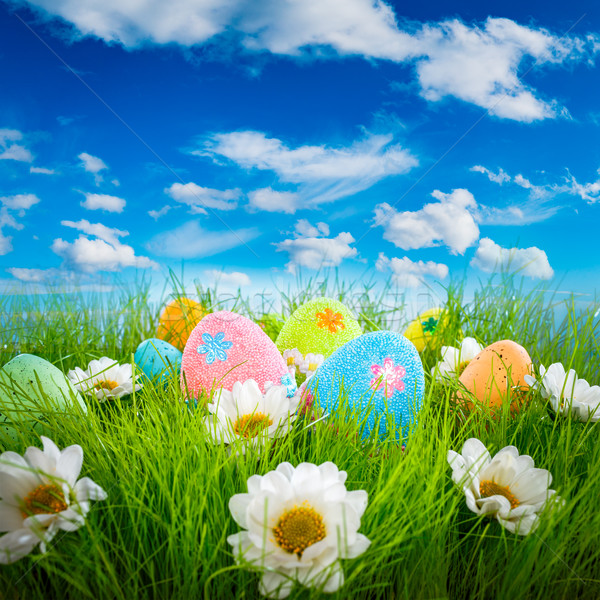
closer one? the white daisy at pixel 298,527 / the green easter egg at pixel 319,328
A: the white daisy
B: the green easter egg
A
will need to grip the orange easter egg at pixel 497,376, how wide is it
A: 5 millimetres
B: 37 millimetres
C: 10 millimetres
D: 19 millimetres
B
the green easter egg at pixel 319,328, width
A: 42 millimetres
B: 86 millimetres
A
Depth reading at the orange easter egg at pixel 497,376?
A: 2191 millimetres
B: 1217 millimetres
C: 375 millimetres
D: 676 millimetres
C
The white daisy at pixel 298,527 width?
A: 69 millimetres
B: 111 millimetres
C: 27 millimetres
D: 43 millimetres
D
